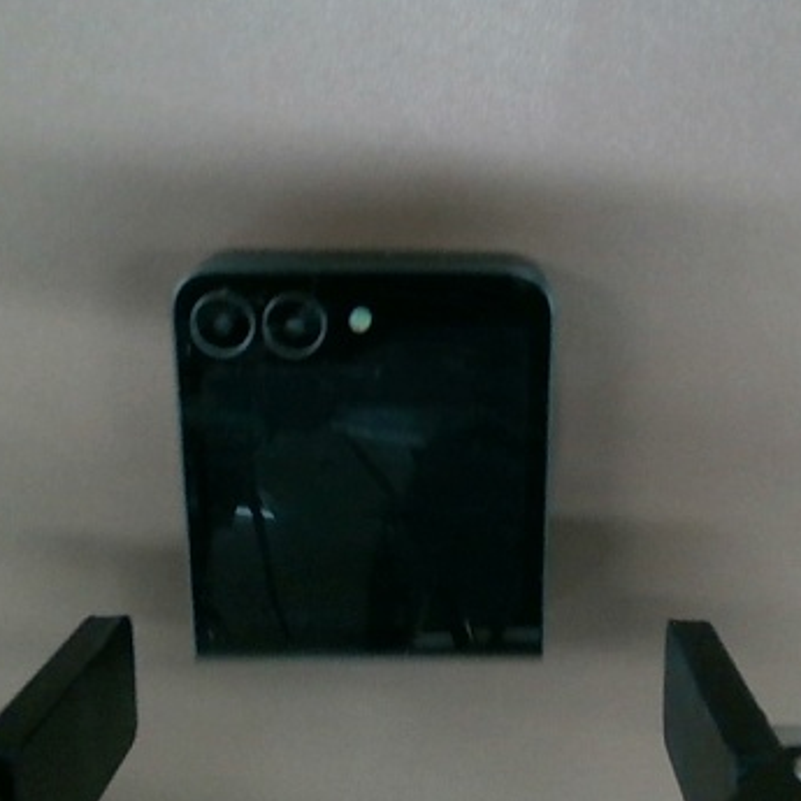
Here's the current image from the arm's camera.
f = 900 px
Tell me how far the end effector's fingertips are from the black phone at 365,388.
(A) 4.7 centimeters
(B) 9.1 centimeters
(A)
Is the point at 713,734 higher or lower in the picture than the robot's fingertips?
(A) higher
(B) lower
(B)
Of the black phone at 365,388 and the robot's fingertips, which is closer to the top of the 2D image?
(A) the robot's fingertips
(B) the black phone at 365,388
(B)
